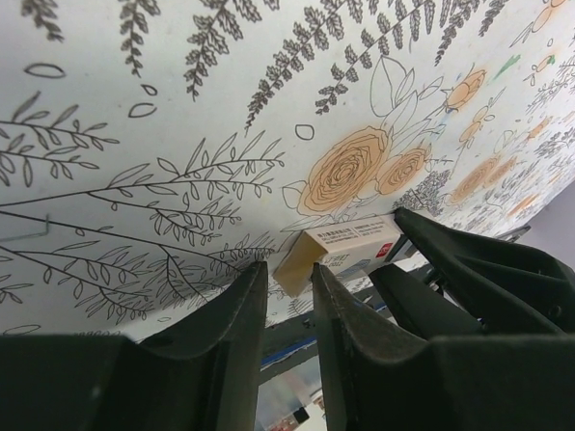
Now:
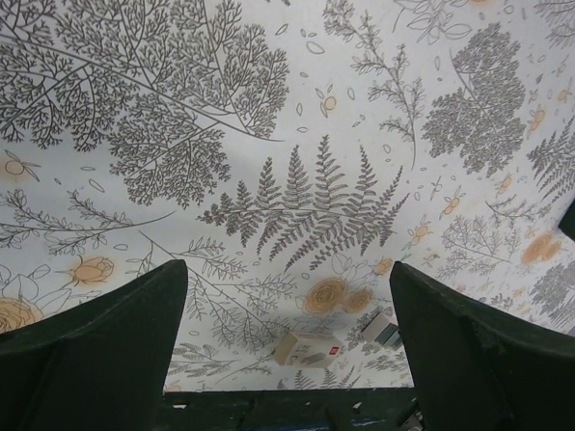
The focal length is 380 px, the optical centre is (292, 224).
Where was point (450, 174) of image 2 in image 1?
out of view
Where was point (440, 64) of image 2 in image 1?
out of view
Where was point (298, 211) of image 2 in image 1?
out of view
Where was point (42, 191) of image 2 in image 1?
out of view
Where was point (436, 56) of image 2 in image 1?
out of view
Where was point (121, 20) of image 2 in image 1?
out of view
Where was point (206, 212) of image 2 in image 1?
out of view
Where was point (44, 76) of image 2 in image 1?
out of view
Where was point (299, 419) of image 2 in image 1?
[296, 339]
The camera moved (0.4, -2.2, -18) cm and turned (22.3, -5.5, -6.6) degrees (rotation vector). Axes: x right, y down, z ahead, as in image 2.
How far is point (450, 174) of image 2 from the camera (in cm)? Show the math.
Match in image 1: out of view, so can't triangulate
Depth by eye ≈ 29.4 cm
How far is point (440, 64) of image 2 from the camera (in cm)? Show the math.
Match in image 1: out of view, so can't triangulate
Depth by eye ≈ 23.3 cm
